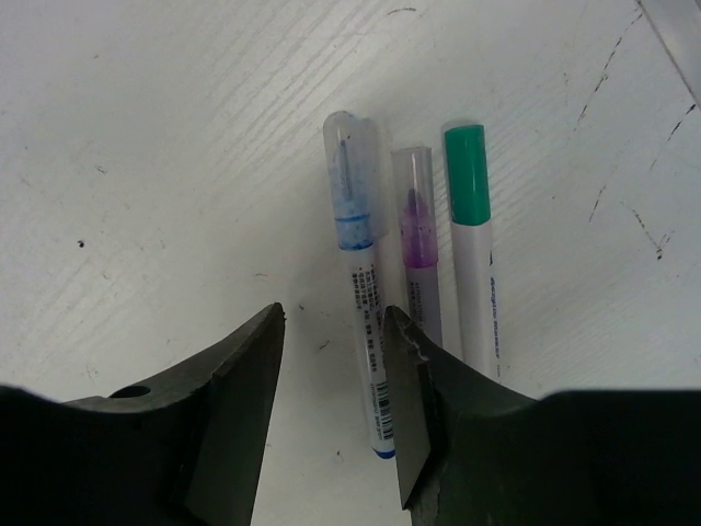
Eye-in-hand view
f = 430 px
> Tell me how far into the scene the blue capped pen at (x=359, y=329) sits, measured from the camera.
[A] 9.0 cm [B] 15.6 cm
B
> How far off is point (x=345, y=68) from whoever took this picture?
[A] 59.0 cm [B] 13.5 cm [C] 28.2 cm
B
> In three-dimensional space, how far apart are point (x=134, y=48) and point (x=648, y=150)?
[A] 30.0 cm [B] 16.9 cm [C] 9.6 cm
B
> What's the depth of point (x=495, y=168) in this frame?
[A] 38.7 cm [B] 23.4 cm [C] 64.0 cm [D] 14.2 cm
D
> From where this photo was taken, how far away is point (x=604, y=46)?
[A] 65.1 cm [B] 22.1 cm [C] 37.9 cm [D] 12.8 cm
D
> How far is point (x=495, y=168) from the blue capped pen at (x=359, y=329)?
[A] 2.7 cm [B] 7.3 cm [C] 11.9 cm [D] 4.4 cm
B
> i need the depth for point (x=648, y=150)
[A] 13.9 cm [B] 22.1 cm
A
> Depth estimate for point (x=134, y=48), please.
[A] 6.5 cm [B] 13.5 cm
B
